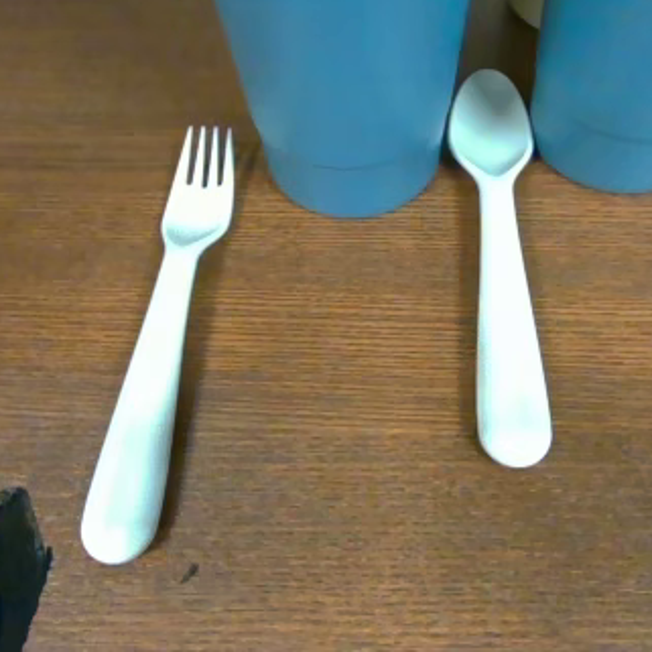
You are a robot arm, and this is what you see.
Which way, and how far, should the hand shift sideways to be centered on the fork? Use cm. Round it. Say it as you would aloud. Answer: Six centimetres left.
Is the gripper lined up with the spoon to within 4 centimetres? Reply YES or NO. Answer: NO.
